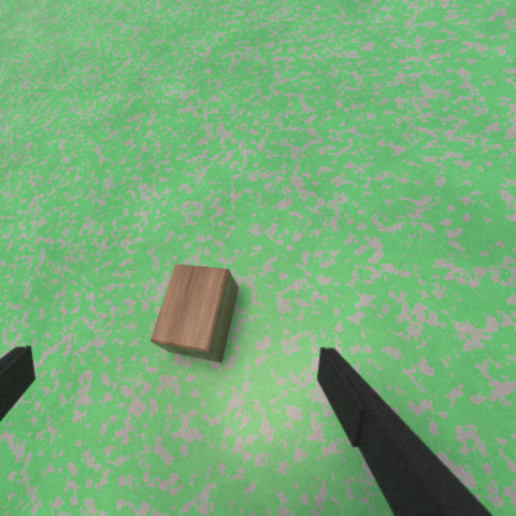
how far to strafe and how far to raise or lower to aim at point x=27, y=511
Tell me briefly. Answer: Adjust 3.6 inches left and 4.6 inches down.
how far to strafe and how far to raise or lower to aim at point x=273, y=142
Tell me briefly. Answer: Adjust 2.6 inches right and 3.7 inches up.
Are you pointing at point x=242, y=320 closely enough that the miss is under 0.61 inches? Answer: no
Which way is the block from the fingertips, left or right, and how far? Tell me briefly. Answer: Around 0.2 inches right.
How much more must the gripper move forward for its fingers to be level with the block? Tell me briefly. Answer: It's 2.3 inches.
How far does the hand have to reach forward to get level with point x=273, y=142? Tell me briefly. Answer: That'd be 6.7 inches.
